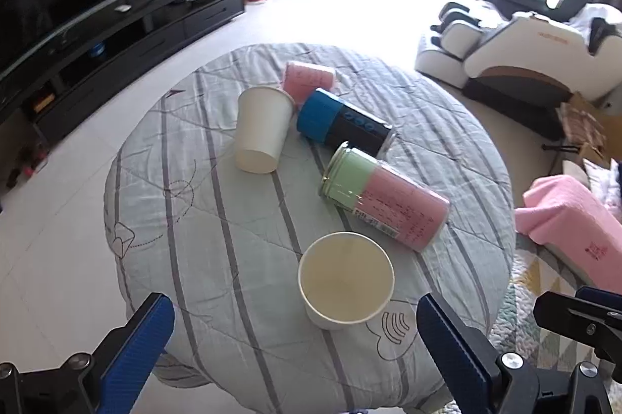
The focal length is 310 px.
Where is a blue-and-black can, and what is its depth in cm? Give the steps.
Location: (326, 120)
Opposite edges: (302, 106), (386, 150)
Size in pixels = sqrt((386 - 302)**2 + (150 - 106)**2) = 95 px
Real size ~ 11.0 cm
Depth = focal length * real size / size in pixels = 310 * 11.0 / 95 = 35.9 cm
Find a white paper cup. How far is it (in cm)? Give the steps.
Location: (264, 109)
Opposite edges: (259, 173), (268, 86)
Size in pixels = sqrt((268 - 259)**2 + (173 - 86)**2) = 87 px
Real size ~ 10.4 cm
Depth = focal length * real size / size in pixels = 310 * 10.4 / 87 = 37.1 cm
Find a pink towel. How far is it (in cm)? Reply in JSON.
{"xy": [556, 207], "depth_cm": 60.2}
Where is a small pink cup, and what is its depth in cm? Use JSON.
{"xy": [304, 77], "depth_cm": 38.4}
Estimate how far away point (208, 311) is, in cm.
28.4
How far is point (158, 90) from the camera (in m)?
1.469
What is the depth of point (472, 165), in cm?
39.4
